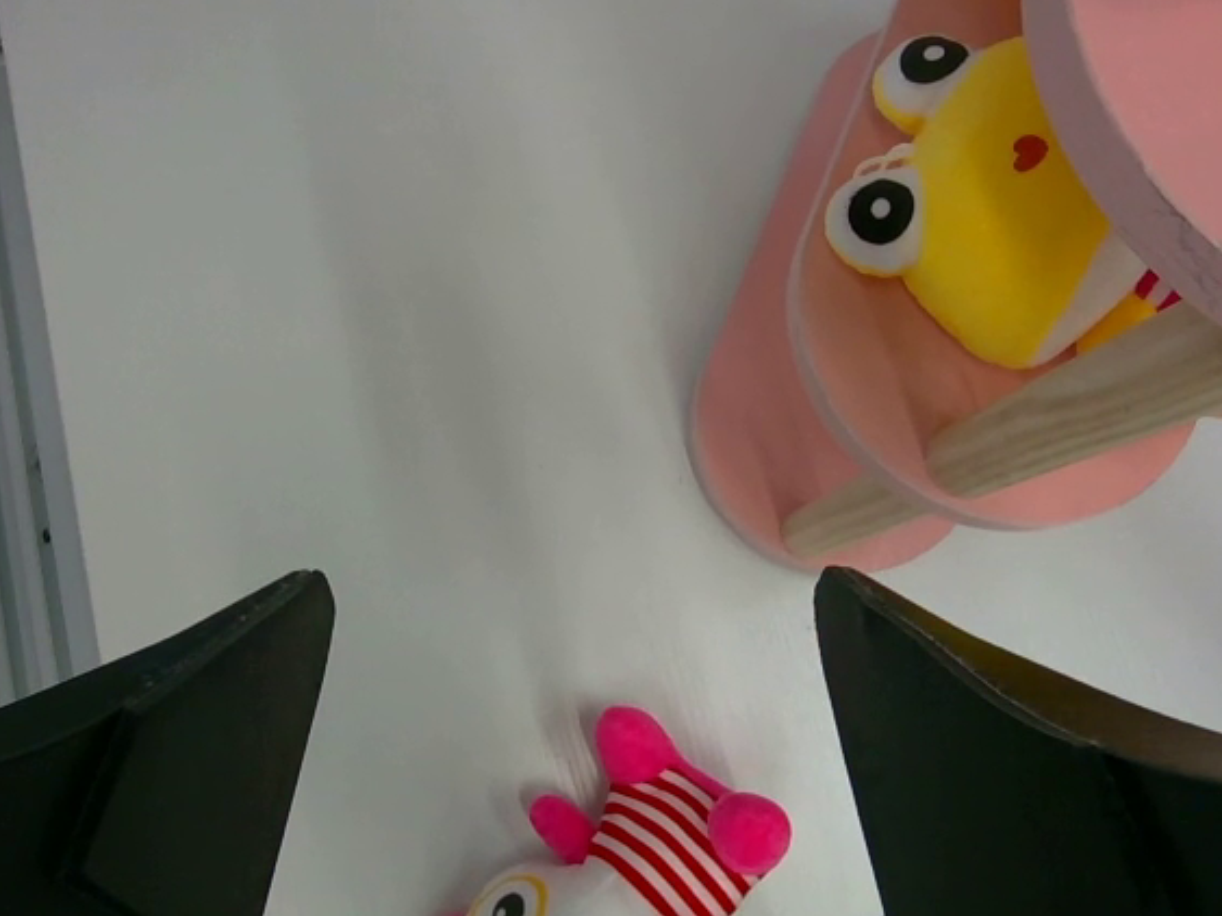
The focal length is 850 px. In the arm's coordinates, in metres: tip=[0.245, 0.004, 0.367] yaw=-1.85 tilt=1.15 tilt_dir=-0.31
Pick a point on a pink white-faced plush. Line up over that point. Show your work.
Pink white-faced plush: pixel (619, 884)
Where the gripper would land: (533, 682)
Offset right in the image ≈ 0.041 m
Offset up in the image ≈ -0.095 m
Image right, in the arm's axes = (cos(yaw), sin(yaw)) = (cos(-1.85), sin(-1.85)) = (-0.276, -0.961)
Image up, in the arm's axes = (-sin(yaw), cos(yaw)) = (0.961, -0.276)
Move = offset right × image right + offset up × image up = 0.041 × (-0.276, -0.961) + (-0.095) × (0.961, -0.276) = (-0.103, -0.013) m
Target = tip + move = (0.245, 0.004) + (-0.103, -0.013) = (0.142, -0.009) m
Length of the move = √((-0.103)² + (-0.013)²) = 0.104 m
Lined up to begin with (within 0.02 m)? 0.104 ≥ 0.02, so no
